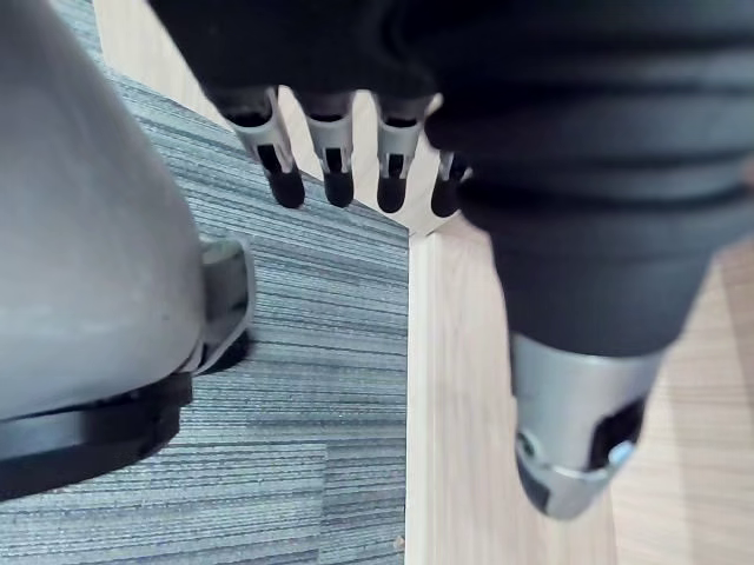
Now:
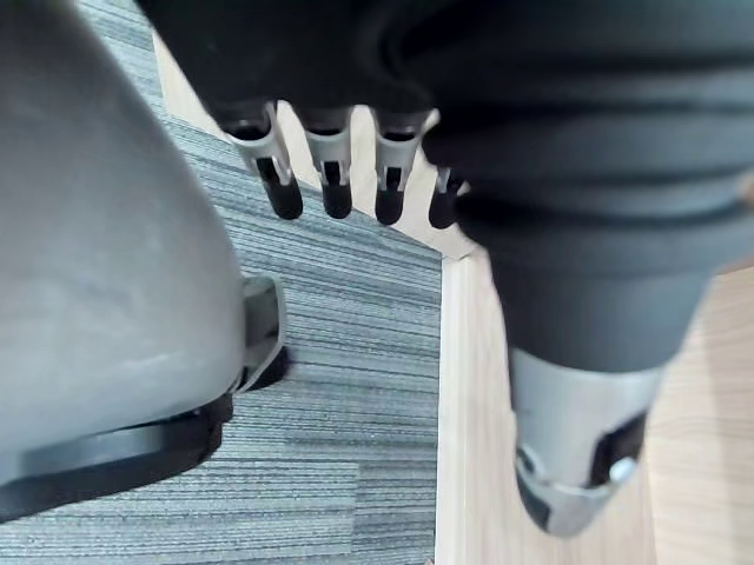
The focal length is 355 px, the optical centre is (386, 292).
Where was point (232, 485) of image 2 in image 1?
[190, 472]
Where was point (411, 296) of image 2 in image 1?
[378, 273]
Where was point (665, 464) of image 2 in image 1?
hidden
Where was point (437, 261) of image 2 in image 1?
[404, 239]
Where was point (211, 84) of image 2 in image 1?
on the gripper
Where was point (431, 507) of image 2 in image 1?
[401, 484]
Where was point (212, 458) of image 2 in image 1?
[166, 446]
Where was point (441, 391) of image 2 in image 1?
[409, 369]
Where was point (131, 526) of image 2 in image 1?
[76, 521]
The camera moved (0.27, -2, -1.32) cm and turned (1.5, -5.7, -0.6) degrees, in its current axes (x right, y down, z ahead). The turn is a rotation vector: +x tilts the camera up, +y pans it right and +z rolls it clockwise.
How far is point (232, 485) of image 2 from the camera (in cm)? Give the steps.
Same point in image 1: (190, 472)
Lens distortion: small
Corrected for the turn = (190, 472) rotated by (-1.5, 5.7, 0.6) degrees = (230, 473)
Parallax in y = 473 - 485 = -12 px
Pixels from centre = 473 - 292 = 181 px
Depth = (focal length * move down - pixels from centre * move ahead) / parallax = (355 * (-2) - 181 * (-1.32)) / (-12) = (-710 - (-238.92)) / (-12) = -471.08 / (-12) = 39.3 cm
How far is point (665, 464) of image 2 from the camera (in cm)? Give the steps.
Same point in image 1: hidden, so can't triangulate
Depth: about 51.7 cm
